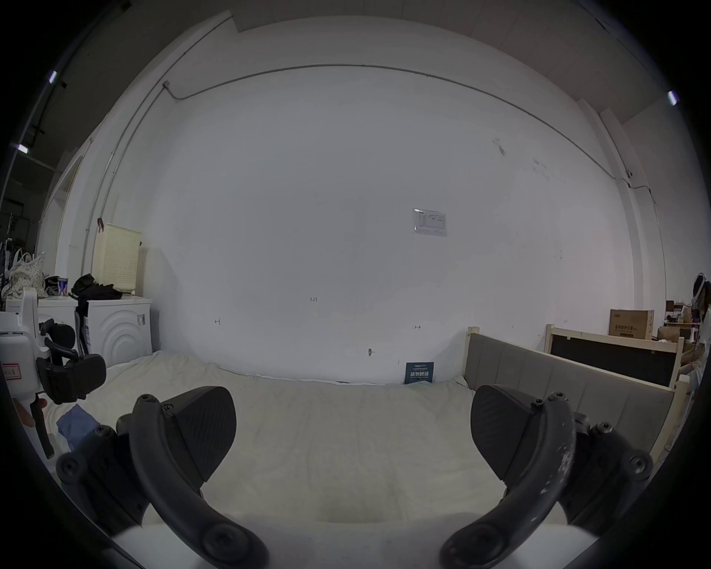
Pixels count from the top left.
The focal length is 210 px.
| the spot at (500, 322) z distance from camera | 1.176 metres. |
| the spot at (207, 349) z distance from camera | 1.128 metres. |
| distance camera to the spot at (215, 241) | 1.169 metres. |
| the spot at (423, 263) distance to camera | 1.188 metres. |
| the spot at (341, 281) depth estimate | 1.173 metres. |
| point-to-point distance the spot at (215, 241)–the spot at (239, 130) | 0.938 metres. |
